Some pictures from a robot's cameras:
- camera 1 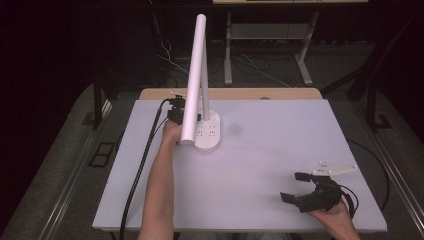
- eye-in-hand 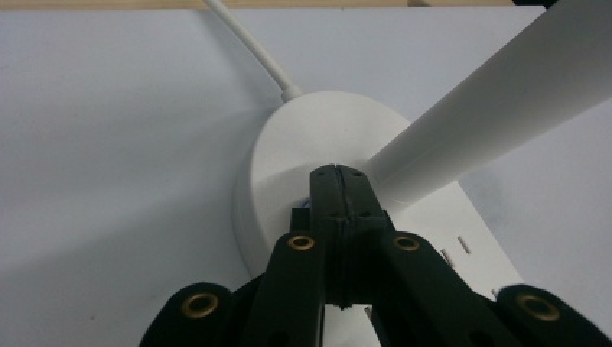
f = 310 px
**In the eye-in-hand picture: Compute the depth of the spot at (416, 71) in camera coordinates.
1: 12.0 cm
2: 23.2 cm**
2

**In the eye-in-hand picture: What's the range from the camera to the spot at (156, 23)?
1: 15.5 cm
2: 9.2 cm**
1

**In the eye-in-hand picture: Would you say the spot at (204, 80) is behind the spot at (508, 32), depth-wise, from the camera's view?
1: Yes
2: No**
2

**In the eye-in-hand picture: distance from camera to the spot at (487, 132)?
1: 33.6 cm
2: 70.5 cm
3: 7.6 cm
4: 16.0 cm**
3

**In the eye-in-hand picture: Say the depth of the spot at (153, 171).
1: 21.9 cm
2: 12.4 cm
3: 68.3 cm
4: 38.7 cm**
2

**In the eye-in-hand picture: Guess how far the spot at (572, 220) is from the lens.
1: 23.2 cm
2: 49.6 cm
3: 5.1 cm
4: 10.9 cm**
1

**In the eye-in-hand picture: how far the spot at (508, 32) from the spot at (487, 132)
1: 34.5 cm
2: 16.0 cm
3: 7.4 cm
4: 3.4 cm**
1

